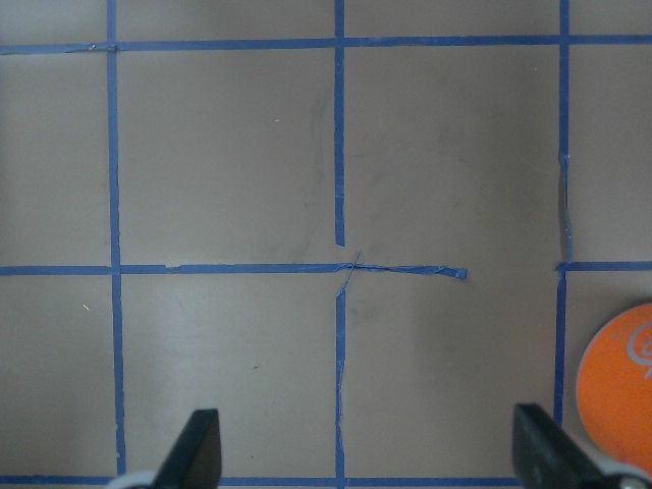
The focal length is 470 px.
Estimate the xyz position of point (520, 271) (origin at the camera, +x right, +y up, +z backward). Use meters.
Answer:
(0.207, -0.027, -0.509)

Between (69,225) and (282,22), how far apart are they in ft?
1.039

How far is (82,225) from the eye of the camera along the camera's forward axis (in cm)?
51.4

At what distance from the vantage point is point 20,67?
0.506m

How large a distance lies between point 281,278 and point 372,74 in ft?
0.779

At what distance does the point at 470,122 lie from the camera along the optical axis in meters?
0.501

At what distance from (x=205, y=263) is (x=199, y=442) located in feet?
1.323

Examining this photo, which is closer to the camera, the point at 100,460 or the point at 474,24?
the point at 474,24

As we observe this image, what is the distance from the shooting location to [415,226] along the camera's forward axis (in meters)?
0.508

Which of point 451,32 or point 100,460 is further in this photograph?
point 100,460

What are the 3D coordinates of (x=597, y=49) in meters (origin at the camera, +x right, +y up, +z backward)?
(0.284, 0.207, -0.494)

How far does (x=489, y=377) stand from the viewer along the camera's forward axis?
51.6cm

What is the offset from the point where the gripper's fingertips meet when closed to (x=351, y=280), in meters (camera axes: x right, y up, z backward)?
(0.014, 0.020, -0.352)

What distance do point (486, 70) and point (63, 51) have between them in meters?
0.451

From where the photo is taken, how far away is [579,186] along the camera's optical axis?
50.3cm

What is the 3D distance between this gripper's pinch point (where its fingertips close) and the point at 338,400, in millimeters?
377

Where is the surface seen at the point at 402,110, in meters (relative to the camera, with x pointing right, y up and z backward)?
(0.080, 0.144, -0.501)

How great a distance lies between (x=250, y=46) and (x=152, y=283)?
0.904 feet

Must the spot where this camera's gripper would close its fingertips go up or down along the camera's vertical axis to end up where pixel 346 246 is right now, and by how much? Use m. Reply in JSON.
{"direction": "up", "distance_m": 0.058}

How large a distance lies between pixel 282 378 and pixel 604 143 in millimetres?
428

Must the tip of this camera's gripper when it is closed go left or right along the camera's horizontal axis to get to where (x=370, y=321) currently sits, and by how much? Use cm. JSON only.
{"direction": "right", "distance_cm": 3.4}

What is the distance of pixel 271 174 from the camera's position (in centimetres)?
50.7

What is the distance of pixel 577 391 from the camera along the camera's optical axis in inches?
19.59

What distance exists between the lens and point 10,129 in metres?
0.510
